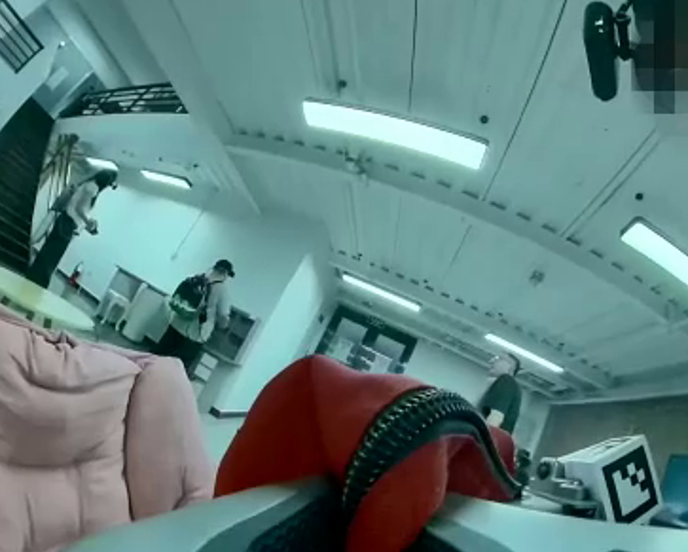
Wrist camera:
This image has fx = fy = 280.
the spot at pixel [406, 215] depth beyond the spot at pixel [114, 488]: 9 feet.
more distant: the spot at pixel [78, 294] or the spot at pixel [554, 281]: The spot at pixel [78, 294].
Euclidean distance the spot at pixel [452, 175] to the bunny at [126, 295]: Not in frame.
